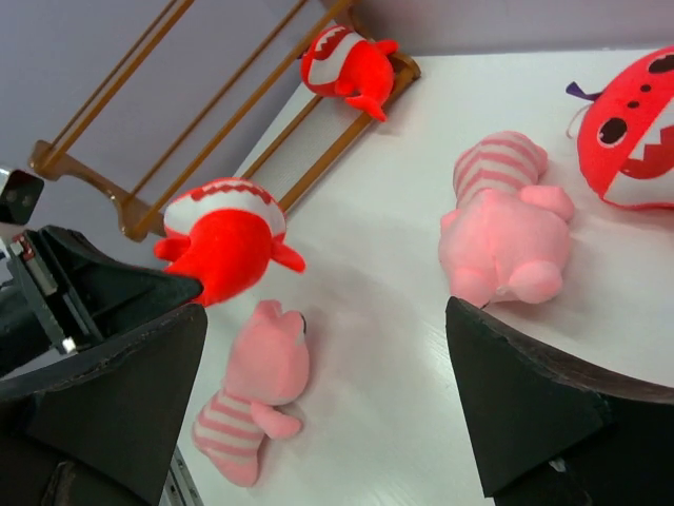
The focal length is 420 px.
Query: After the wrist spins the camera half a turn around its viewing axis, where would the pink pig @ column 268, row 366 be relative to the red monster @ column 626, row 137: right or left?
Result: right
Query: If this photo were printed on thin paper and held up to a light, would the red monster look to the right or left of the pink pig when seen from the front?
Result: right
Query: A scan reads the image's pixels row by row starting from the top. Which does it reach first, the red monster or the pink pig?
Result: the red monster
